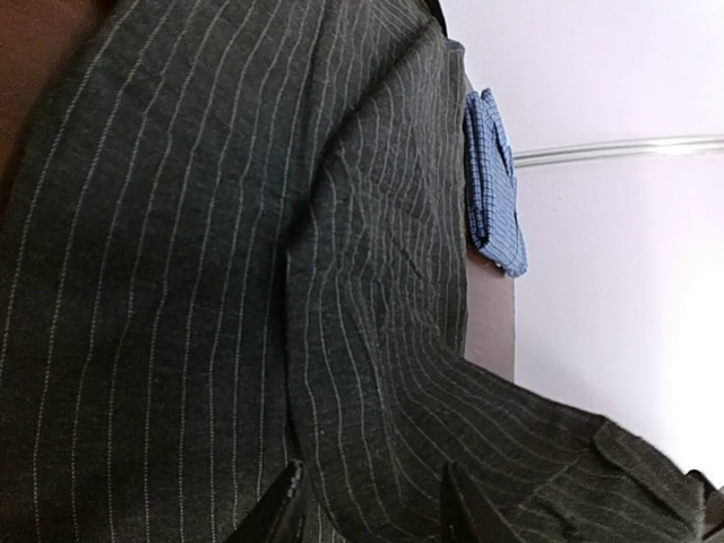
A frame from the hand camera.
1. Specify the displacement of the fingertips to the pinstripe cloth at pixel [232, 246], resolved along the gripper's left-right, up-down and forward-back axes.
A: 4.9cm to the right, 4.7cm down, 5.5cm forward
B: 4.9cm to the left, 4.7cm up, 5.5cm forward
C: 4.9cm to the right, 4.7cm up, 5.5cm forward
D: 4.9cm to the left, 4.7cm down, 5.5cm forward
B: 4.9cm to the left, 4.7cm up, 5.5cm forward
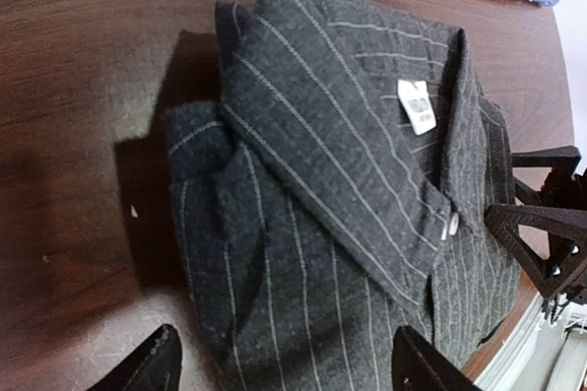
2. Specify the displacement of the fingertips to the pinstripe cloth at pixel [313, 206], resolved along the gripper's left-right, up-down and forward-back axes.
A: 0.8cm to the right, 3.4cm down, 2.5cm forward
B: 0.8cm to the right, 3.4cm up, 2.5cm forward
B: 0.8cm to the right, 3.4cm up, 2.5cm forward
